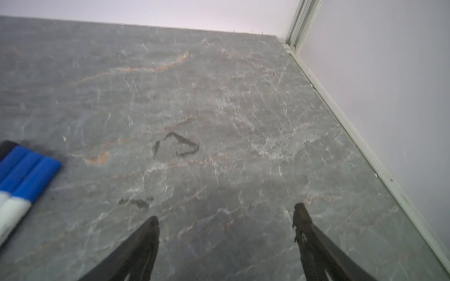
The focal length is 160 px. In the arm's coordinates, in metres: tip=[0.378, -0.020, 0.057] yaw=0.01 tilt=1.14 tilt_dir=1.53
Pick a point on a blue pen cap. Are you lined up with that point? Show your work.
Blue pen cap: at (46, 168)
Where the gripper would land if it went straight down: (220, 238)
Offset right in the image ~ -0.156 m
Offset up in the image ~ 0.047 m
Image right, in the arm's axes = (cos(yaw), sin(yaw)) = (cos(0.01), sin(0.01)) = (1.000, 0.010)
Image up, in the arm's axes = (-sin(yaw), cos(yaw)) = (-0.010, 1.000)
Move = offset right * image right + offset up * image up = -0.156 * (1.000, 0.010) + 0.047 * (-0.010, 1.000) = (-0.156, 0.045) m
New position = tip + move = (0.378, -0.020) + (-0.156, 0.045) = (0.222, 0.025) m
Length of the move = sqrt((-0.156)**2 + 0.045**2) = 0.162 m
Lined up (within 0.02 m)? 0.162 >= 0.02, so no
